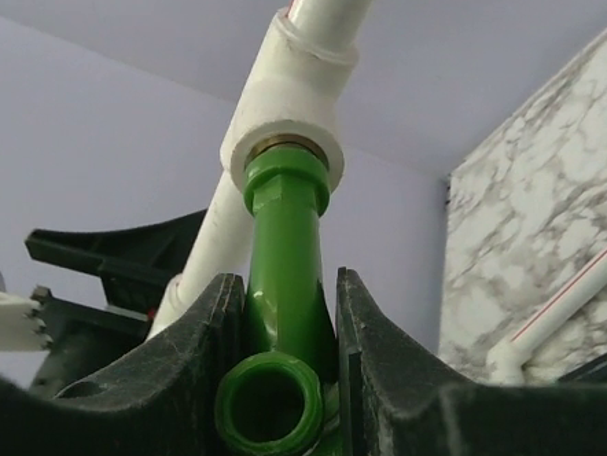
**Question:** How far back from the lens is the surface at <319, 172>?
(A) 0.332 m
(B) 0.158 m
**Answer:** B

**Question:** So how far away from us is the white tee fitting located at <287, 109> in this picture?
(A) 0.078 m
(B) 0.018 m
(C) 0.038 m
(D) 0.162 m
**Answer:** D

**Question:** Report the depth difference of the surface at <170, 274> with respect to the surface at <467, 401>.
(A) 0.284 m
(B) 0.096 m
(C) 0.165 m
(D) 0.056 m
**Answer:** A

